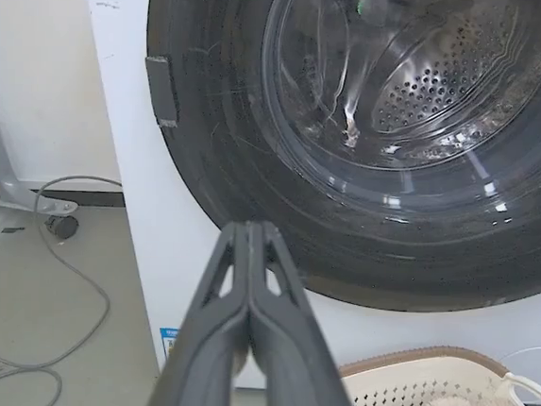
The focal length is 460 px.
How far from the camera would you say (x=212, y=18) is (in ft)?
1.235

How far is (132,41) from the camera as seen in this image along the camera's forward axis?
0.412 m

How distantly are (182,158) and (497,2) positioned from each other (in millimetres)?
316

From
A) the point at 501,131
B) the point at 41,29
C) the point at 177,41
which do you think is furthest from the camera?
the point at 41,29

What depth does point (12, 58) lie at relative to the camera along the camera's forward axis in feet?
3.264

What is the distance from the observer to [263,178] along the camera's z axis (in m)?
0.455

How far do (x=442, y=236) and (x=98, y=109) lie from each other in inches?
32.88

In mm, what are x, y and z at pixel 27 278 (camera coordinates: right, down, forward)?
(-500, 155, 934)

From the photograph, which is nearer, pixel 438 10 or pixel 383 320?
pixel 438 10

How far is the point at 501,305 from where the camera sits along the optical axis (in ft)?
1.746

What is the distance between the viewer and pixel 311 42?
434 millimetres

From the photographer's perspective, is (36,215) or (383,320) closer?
(383,320)

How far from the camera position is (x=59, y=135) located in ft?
3.557

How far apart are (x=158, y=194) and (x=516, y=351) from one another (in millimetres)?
473

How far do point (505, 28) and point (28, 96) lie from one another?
0.986m

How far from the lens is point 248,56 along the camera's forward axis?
0.412 metres

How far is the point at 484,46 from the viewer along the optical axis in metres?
0.439

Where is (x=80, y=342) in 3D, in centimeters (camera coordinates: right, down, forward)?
(-32.7, 24.0, 78.2)

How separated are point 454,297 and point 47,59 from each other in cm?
94.1

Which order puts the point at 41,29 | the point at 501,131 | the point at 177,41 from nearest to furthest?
the point at 177,41
the point at 501,131
the point at 41,29

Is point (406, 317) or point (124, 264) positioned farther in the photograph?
point (124, 264)

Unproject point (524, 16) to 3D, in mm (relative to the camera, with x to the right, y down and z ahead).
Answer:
(228, -168, 417)

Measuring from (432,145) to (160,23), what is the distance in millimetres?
298
